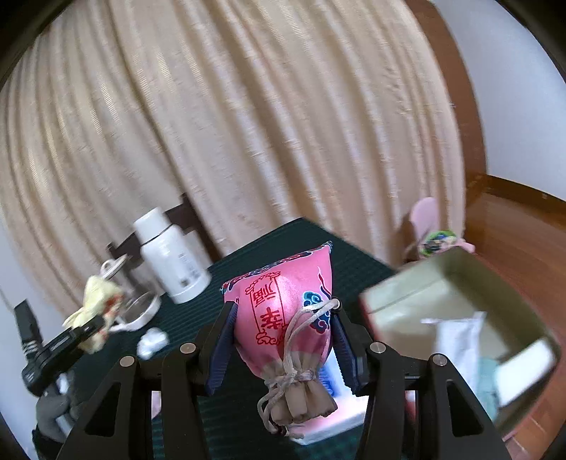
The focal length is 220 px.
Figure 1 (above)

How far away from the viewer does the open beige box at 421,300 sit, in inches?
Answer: 11 inches.
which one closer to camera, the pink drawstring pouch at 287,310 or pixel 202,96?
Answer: The pink drawstring pouch at 287,310.
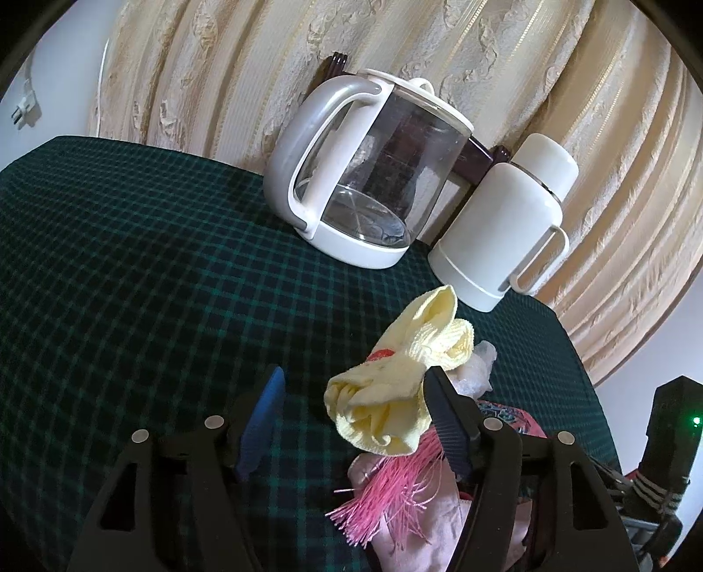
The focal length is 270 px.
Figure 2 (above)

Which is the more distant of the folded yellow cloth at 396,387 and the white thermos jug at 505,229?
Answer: The white thermos jug.
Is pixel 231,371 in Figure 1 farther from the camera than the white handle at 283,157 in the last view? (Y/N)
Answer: Y.
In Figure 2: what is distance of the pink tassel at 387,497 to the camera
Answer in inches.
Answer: 4 inches.
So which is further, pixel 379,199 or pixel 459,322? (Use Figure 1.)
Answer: Pixel 379,199.
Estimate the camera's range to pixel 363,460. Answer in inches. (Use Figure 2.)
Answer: 5 inches.
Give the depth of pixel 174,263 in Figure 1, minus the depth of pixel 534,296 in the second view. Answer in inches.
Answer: -8 inches.
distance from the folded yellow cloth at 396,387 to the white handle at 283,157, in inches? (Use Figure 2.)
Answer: 6 inches.
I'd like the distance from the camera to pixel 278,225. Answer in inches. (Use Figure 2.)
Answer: 10 inches.
